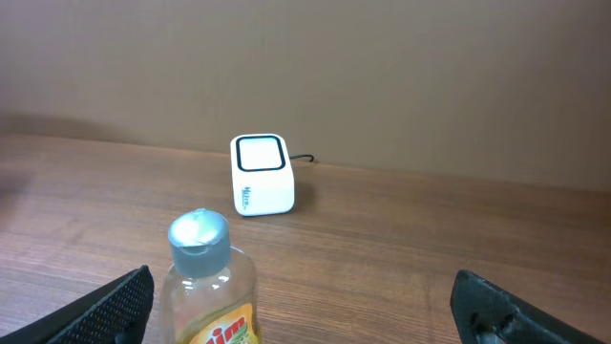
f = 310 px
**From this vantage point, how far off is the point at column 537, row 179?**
0.583 meters

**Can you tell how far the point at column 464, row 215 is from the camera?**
0.482 meters

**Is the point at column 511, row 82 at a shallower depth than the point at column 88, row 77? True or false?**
True

